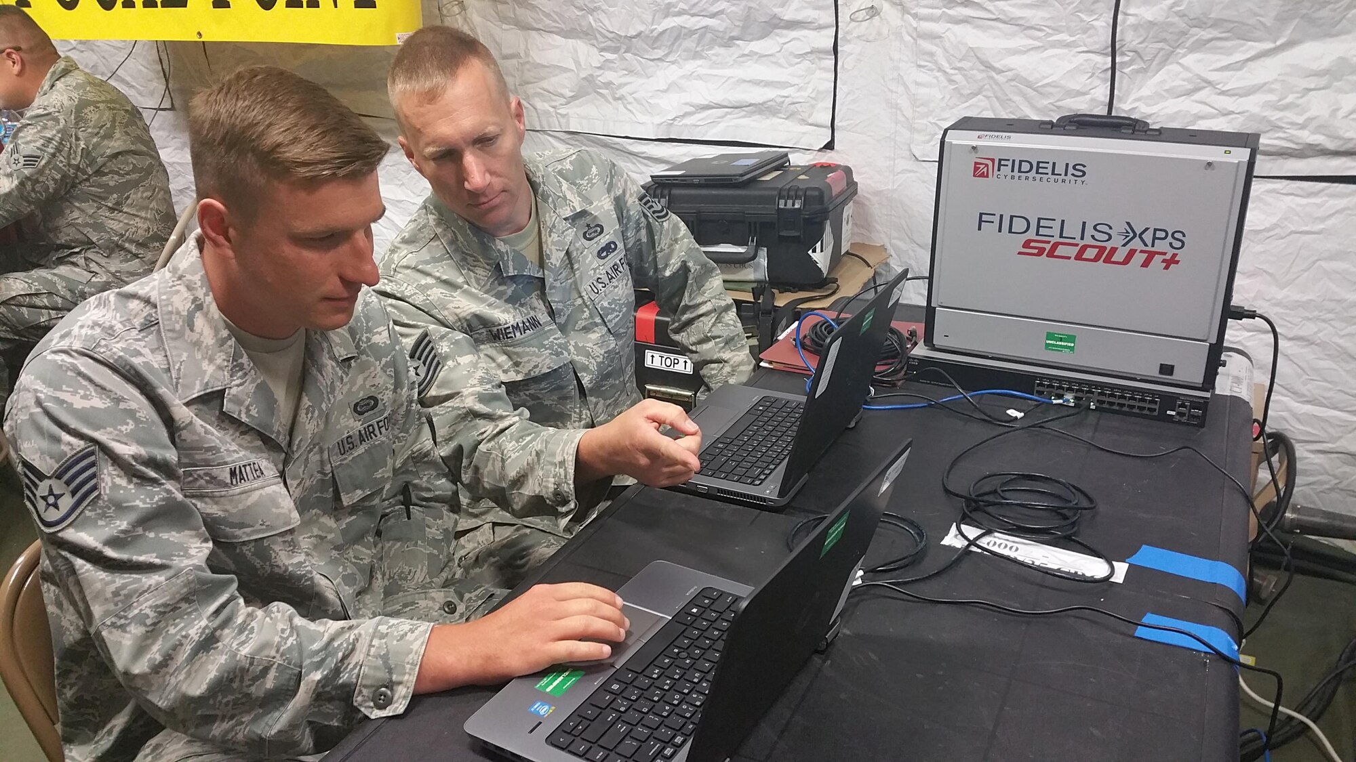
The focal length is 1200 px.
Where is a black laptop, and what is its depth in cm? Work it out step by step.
Location: (785, 420)
Edge pixels: (698, 494), (907, 274)
Size in pixels = √((907 - 698)² + (494 - 274)²) = 303 px
Physical size ≈ 39.0 cm
Depth = focal length · physical size / size in pixels = 1200 · 39.0 / 303 = 154.5 cm
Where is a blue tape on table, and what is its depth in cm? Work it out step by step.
Location: (1189, 567)
Edge pixels: (1135, 552), (1246, 583)
Size in pixels = √((1246 - 1135)² + (583 - 552)²) = 115 px
Physical size ≈ 12.8 cm
Depth = focal length · physical size / size in pixels = 1200 · 12.8 / 115 = 133.6 cm
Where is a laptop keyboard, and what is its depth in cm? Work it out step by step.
Location: (653, 689)
Edge pixels: (588, 759), (739, 597)
Size in pixels = √((739 - 588)² + (759 - 597)²) = 221 px
Physical size ≈ 21.0 cm
Depth = focal length · physical size / size in pixels = 1200 · 21.0 / 221 = 114.0 cm
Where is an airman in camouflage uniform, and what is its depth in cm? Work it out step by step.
Location: (531, 312)
Edge pixels: (466, 36), (568, 536)
Size in pixels = √((568 - 466)² + (536 - 36)²) = 510 px
Physical size ≈ 78.7 cm
Depth = focal length · physical size / size in pixels = 1200 · 78.7 / 510 = 185.2 cm
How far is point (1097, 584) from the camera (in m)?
1.310
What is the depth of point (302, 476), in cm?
143.4
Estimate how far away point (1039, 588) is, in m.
1.310
